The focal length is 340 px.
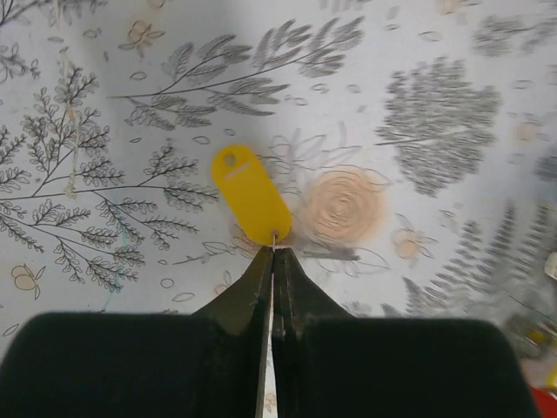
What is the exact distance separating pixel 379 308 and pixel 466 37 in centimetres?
13.9

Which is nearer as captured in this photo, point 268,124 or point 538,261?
point 268,124

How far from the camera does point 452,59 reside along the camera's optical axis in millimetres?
151

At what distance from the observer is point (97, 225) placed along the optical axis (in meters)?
0.161

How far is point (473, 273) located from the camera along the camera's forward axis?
184 millimetres

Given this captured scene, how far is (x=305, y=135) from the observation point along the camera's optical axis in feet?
0.511

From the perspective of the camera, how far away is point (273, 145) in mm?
156

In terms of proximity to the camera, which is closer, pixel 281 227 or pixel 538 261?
pixel 281 227

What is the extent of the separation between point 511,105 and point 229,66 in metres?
0.133

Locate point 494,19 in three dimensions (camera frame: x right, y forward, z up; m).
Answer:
(0.094, 0.147, 0.085)

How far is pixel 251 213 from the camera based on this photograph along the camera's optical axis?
16.0cm

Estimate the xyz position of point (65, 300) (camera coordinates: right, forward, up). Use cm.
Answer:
(-11.0, 17.1, -4.4)

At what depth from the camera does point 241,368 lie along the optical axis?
5.1 cm

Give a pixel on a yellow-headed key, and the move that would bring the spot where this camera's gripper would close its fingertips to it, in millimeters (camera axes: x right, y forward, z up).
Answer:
(251, 193), offset (-10, 8, 28)

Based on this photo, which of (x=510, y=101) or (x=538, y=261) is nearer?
(x=510, y=101)

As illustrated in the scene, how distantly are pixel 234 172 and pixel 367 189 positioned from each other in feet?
0.213

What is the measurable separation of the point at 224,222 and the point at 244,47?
7.9cm

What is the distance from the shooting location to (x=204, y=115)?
150 millimetres
